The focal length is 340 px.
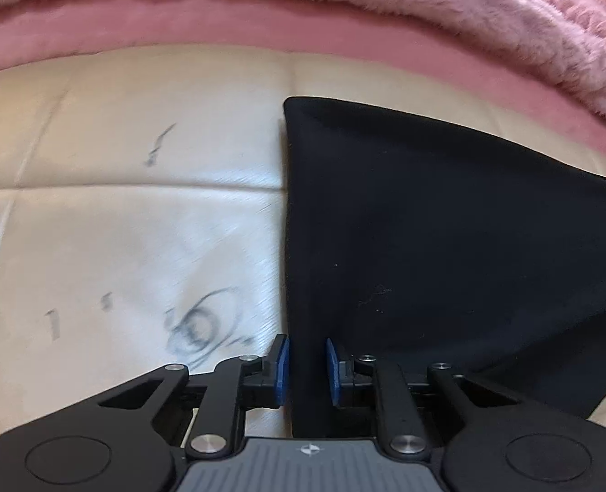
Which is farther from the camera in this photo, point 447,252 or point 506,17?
point 506,17

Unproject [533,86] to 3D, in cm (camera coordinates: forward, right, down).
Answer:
(34.5, 31.1, -22.3)

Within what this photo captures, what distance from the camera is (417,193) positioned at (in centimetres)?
20.7

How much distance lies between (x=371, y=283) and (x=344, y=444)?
128 mm

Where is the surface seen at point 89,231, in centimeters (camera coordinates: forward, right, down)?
(17.5, -12.8, -1.0)

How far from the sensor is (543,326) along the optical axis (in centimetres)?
19.1

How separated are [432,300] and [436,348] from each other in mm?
29

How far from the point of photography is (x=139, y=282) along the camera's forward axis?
0.556ft

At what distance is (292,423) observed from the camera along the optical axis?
0.469 ft

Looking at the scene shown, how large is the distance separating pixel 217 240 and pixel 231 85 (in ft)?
0.45

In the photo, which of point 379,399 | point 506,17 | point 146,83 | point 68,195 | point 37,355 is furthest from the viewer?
point 506,17

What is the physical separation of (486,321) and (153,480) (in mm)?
200

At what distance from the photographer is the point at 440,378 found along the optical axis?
0.282 feet

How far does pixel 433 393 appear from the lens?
85mm

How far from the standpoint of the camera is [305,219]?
0.19m

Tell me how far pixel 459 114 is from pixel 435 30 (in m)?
0.13

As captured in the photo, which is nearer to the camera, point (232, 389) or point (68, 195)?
point (232, 389)

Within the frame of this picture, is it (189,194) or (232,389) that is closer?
(232,389)

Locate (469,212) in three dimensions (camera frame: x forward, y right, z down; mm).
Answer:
(209, 111, -24)

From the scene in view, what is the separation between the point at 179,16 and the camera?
263 mm

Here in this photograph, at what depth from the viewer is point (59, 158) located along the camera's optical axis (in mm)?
193

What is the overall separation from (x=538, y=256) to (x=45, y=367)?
0.34 m

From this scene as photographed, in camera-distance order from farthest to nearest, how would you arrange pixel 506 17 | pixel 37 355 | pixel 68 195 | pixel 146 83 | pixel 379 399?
1. pixel 506 17
2. pixel 146 83
3. pixel 68 195
4. pixel 37 355
5. pixel 379 399
